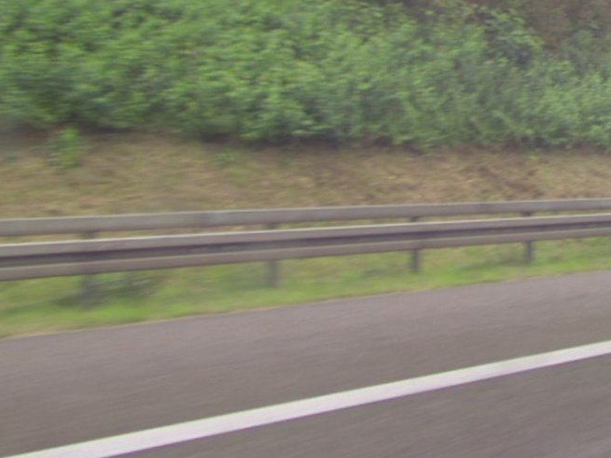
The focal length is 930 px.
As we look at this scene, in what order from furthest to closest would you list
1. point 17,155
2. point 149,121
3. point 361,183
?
point 361,183, point 149,121, point 17,155

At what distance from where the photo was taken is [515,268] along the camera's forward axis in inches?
458

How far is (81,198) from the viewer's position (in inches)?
510

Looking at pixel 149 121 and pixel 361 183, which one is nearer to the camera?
pixel 149 121

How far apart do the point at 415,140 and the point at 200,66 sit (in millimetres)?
4217

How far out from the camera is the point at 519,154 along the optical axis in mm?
18282

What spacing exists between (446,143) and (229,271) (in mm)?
6860

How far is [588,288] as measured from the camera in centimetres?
1018

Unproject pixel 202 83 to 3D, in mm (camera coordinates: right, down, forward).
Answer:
(-1577, -2224, 15022)

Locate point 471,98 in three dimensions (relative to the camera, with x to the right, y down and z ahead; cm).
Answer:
(331, -248, 1808)

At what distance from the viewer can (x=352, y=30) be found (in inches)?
726

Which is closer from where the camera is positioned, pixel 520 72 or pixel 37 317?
pixel 37 317

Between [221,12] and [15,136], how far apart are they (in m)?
5.01

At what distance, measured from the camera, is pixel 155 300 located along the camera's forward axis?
9.44m

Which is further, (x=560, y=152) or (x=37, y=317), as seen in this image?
(x=560, y=152)

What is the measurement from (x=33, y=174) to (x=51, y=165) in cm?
34

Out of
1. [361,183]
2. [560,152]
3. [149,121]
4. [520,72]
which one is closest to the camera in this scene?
[149,121]

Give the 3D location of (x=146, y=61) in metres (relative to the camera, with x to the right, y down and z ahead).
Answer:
(-2.48, -2.60, 15.25)

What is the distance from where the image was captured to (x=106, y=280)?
32.1 ft

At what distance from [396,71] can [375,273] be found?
26.1 ft

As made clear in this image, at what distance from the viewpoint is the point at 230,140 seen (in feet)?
49.8

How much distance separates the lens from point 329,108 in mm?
15694

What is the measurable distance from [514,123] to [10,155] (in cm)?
963
